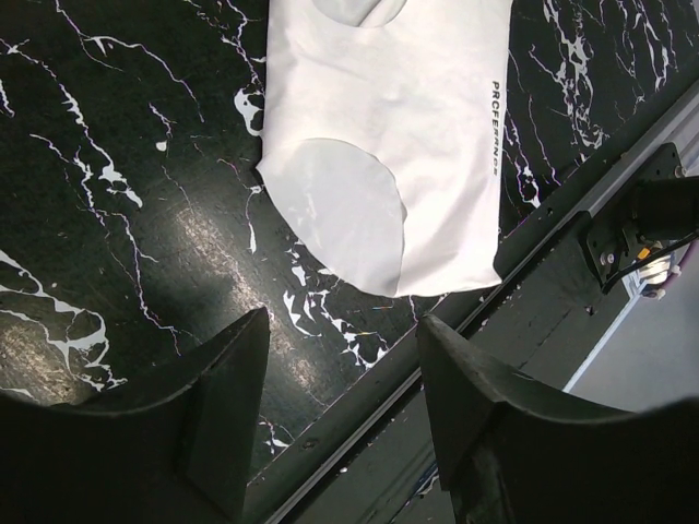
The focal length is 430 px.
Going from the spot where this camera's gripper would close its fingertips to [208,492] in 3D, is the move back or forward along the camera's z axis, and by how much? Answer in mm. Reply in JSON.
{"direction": "back", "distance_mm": 66}

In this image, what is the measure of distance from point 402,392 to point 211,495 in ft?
0.86

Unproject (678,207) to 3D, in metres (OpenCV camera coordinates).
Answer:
(0.311, -0.055, 0.400)

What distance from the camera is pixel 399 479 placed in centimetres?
31.9

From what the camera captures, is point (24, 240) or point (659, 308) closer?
point (24, 240)

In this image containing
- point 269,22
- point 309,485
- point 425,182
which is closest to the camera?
point 269,22

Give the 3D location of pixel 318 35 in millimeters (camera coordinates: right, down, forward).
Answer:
(-21, -152, 278)

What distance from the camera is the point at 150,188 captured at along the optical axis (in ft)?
0.77

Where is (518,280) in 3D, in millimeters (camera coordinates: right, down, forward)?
(150, 13, 381)

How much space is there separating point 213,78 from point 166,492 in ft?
0.79

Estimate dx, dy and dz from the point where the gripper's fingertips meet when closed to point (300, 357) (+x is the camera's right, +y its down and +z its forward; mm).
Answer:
(-31, 41, 131)

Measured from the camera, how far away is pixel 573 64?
1.336 feet

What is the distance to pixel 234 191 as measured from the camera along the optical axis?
25.7 cm

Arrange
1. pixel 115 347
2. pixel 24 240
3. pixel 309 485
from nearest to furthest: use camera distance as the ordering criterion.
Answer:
pixel 24 240 → pixel 115 347 → pixel 309 485

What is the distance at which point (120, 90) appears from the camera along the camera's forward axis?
226mm

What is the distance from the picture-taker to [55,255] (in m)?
0.21

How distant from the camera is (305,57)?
27.4cm

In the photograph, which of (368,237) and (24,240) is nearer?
(24,240)

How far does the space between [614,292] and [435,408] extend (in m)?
0.40

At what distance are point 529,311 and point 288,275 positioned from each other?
0.23m

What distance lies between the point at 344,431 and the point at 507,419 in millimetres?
256

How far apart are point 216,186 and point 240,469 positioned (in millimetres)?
181

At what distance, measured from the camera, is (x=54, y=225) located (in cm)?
21.4

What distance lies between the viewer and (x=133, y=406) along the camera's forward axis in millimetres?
64

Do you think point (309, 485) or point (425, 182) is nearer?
point (309, 485)

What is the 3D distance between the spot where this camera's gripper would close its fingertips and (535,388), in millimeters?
77

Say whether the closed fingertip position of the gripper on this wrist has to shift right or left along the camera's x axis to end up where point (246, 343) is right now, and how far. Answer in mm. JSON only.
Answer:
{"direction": "left", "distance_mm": 26}
